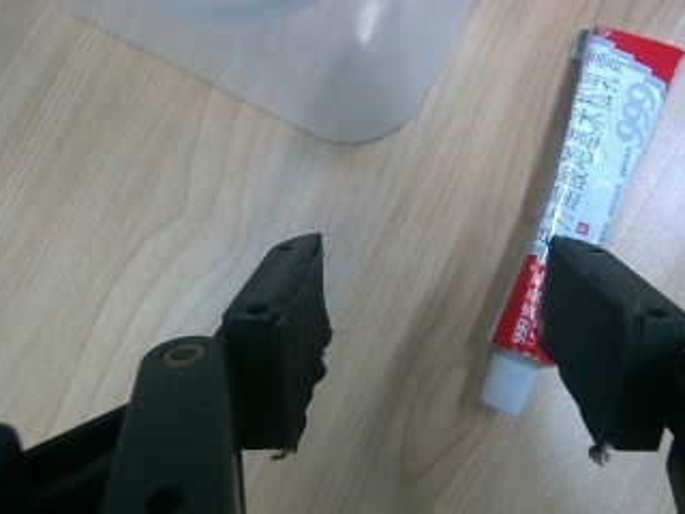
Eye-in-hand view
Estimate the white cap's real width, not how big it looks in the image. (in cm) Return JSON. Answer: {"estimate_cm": 1.3}
